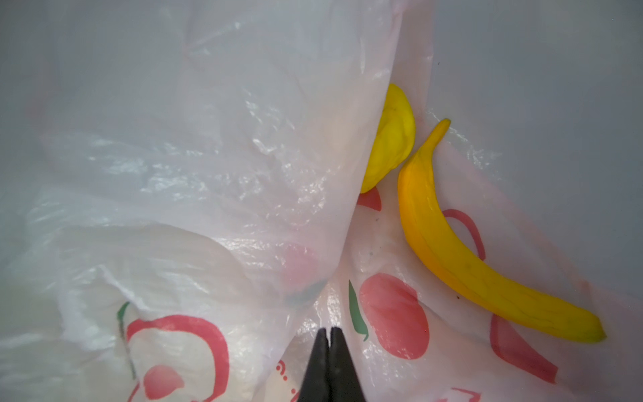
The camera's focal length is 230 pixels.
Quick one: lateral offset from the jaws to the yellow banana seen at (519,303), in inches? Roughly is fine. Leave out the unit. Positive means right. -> 6
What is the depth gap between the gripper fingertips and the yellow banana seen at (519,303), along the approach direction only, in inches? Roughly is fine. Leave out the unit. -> 2
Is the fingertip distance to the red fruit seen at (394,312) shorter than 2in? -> Nope.
